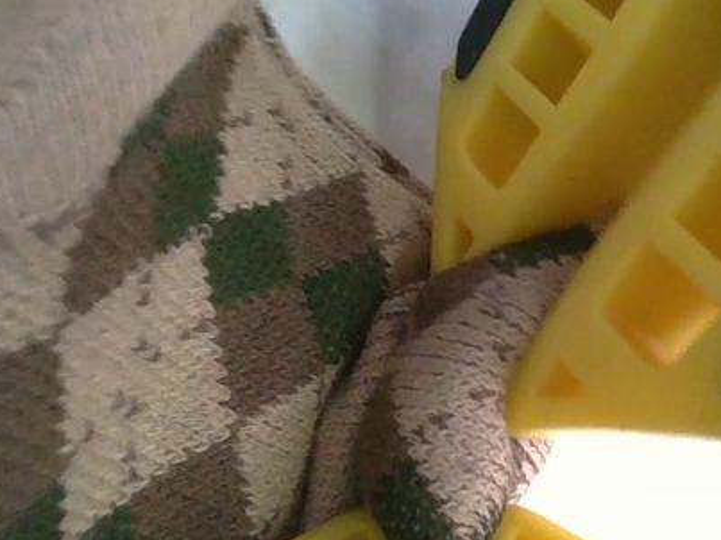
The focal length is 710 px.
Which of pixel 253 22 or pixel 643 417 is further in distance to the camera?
pixel 253 22

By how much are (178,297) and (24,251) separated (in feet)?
0.052

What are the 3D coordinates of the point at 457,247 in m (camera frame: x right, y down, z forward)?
(0.013, -0.003, 0.094)

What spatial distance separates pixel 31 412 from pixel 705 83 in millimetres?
81

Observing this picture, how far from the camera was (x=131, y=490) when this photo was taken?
0.073 m

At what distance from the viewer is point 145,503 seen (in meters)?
0.074

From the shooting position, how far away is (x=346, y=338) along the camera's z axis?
0.296 feet

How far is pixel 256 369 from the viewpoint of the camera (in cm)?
8.3

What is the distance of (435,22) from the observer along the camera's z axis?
12.1 cm

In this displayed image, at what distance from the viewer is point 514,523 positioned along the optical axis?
0.272 feet

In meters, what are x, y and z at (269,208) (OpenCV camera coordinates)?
(-0.011, -0.007, 0.088)

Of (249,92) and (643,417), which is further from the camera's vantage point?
(249,92)

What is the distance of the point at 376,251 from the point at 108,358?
37 millimetres

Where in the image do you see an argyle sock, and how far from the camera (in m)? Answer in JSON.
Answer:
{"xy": [231, 251], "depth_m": 0.084}

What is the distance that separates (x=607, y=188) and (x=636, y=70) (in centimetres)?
1.6

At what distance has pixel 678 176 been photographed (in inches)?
2.54

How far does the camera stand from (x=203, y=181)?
0.084 meters
